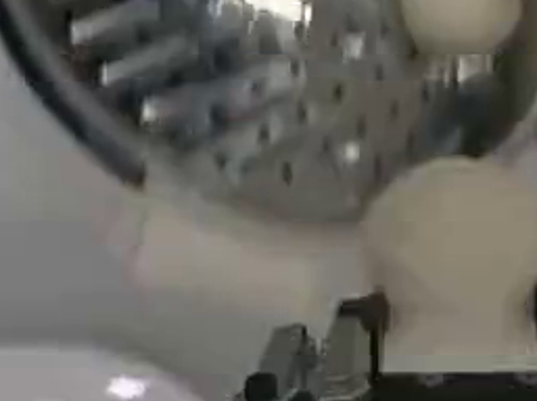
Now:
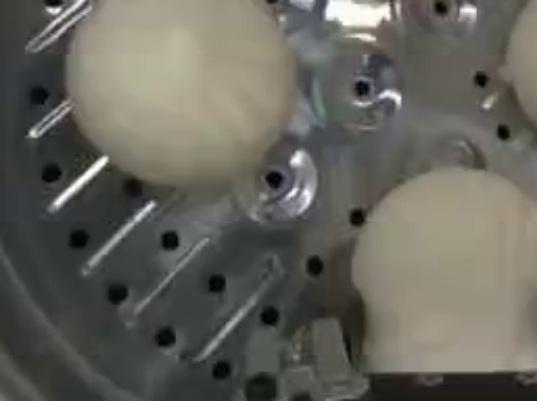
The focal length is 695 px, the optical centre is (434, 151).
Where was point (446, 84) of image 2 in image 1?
out of view
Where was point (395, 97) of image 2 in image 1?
out of view
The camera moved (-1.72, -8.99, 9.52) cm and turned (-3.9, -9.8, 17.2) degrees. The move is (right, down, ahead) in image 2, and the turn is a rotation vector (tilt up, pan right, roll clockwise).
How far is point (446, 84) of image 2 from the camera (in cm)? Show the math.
Match in image 1: out of view, so can't triangulate
Depth ≈ 29.4 cm
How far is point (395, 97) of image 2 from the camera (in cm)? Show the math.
Match in image 1: out of view, so can't triangulate
Depth ≈ 28.5 cm
